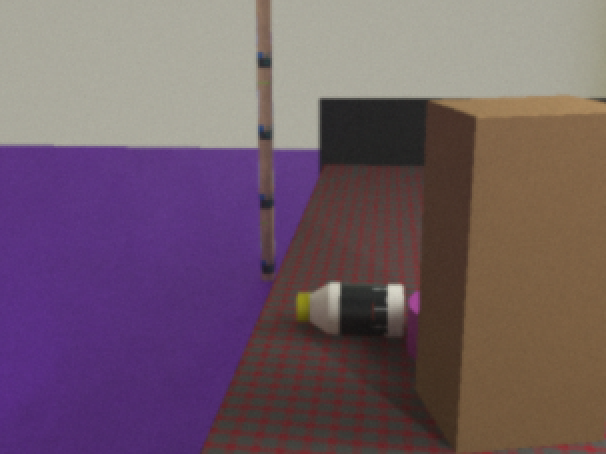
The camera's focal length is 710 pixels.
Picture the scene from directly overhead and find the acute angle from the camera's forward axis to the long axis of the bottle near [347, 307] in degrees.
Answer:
86
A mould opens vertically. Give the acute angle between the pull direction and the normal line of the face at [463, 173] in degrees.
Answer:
90
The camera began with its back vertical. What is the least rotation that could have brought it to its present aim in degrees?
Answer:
17
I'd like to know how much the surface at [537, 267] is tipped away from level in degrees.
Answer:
90
